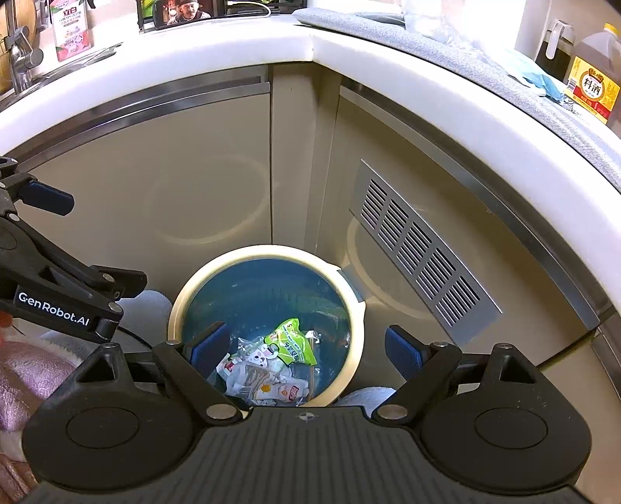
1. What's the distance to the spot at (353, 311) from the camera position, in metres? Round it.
0.42 metres
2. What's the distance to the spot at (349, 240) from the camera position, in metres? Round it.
0.42 metres
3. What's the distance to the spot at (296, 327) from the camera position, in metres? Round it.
0.59 metres
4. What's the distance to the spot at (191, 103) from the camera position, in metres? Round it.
0.27 metres
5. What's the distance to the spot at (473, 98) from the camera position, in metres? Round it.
0.16 metres
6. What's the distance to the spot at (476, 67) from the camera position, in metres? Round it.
0.18 metres
